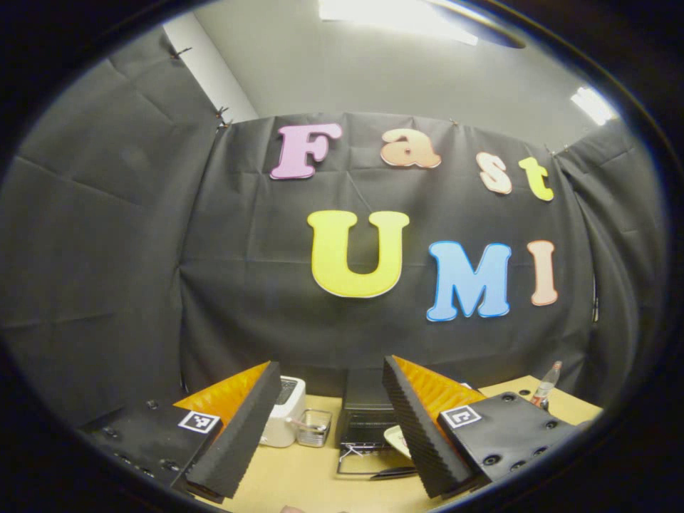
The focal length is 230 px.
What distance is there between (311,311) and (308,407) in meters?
0.392

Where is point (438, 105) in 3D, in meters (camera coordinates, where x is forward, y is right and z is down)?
(1.612, 0.983, -1.667)

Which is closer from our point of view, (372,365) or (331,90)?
(372,365)

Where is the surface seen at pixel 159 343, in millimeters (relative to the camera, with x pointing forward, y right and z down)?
(532, -613, 337)

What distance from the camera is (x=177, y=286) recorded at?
0.675 m

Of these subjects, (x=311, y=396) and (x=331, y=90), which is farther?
(x=331, y=90)

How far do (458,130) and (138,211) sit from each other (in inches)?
54.65

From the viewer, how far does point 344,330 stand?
0.709 metres

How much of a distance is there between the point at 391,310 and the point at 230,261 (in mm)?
591

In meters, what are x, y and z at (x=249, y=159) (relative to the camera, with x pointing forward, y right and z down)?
(0.859, -0.395, -0.486)

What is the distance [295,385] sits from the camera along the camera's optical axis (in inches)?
20.70

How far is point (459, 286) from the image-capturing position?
2.360 feet

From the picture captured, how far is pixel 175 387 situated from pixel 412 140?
149.9 cm

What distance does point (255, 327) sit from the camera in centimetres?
71.7

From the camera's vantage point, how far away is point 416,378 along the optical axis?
109mm

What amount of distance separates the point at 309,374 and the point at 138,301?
2.105 ft

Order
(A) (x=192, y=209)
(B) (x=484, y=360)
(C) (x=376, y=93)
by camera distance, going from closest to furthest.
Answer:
(B) (x=484, y=360) → (A) (x=192, y=209) → (C) (x=376, y=93)

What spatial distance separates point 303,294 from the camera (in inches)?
28.76

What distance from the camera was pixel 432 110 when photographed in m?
1.687

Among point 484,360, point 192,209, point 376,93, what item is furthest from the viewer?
point 376,93

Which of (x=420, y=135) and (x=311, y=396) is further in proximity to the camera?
(x=420, y=135)

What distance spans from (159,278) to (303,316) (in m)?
0.526

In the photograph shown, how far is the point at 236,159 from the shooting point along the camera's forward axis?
0.859 meters
